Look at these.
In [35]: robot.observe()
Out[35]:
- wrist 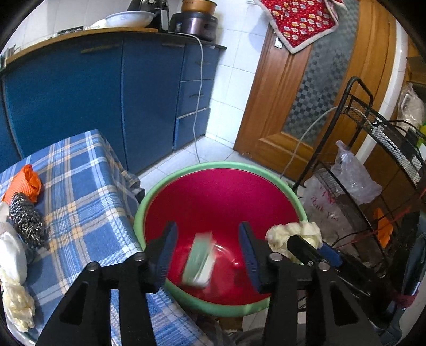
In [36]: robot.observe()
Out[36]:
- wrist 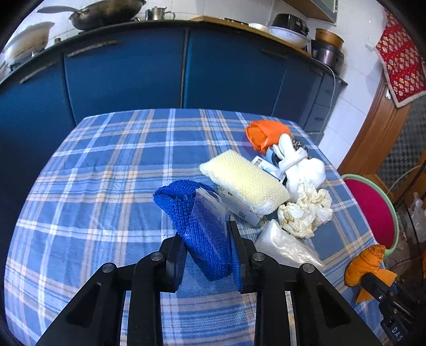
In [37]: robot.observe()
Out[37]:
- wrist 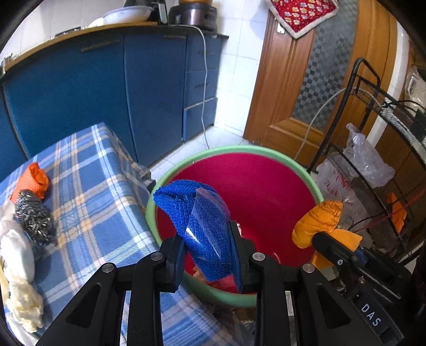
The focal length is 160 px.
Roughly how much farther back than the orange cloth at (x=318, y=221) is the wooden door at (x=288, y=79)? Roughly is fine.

704 mm

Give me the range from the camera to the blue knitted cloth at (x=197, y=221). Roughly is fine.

90 mm

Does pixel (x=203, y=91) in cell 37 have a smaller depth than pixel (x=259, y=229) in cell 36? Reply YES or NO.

NO

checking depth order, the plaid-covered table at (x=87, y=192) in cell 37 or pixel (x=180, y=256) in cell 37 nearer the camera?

pixel (x=180, y=256) in cell 37

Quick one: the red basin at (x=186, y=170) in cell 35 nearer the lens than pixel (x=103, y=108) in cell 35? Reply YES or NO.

YES

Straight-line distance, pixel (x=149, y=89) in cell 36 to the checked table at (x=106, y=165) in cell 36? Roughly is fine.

356 mm

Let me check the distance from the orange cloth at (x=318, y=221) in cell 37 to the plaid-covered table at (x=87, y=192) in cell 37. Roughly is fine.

249 mm

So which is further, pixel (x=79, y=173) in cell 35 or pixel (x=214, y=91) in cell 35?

pixel (x=214, y=91) in cell 35

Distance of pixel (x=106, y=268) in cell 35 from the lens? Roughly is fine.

62 mm

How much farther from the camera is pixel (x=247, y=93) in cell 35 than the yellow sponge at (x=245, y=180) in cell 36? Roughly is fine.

908 mm

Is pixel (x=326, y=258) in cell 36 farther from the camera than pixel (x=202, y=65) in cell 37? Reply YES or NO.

NO

